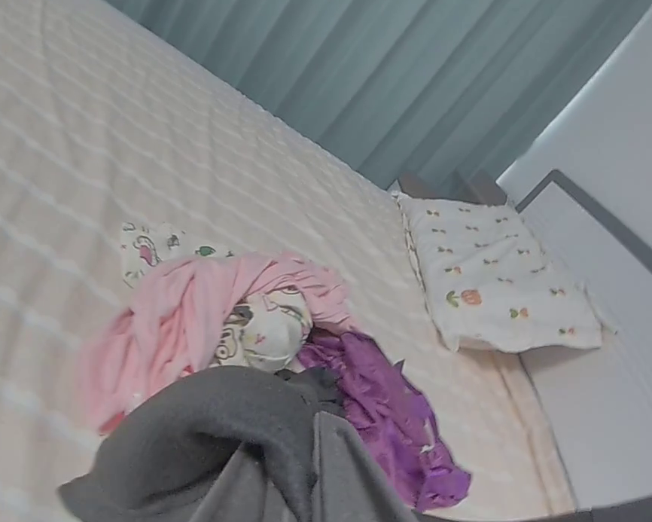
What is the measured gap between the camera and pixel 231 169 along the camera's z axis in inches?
30.92

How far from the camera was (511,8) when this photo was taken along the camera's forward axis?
125.2 centimetres

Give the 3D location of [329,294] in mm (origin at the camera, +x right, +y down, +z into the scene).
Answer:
(5, 48, 555)

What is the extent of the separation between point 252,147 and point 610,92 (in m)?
1.330

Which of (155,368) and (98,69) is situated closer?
(155,368)

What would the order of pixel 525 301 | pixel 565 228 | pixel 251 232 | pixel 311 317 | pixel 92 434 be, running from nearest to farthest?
pixel 92 434 < pixel 311 317 < pixel 251 232 < pixel 525 301 < pixel 565 228

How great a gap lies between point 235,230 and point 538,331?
67.6 centimetres

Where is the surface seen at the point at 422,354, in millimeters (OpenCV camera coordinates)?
(186, 181, 742)

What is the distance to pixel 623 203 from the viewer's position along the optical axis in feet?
3.138

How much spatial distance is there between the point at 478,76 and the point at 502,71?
0.344ft

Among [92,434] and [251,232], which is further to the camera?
[251,232]

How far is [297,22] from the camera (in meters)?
1.340

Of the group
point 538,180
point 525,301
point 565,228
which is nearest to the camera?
point 525,301

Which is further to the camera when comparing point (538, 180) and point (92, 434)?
point (538, 180)

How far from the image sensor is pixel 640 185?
924 millimetres

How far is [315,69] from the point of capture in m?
1.441

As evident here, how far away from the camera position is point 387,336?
2.345 feet

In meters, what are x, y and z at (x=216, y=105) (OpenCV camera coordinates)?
(-0.296, -0.420, 0.981)

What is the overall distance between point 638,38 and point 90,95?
1.862m

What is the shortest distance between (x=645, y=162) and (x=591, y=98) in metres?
0.512

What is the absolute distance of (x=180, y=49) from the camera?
141.2cm

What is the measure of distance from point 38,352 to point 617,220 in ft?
4.111

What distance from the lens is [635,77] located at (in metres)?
1.102
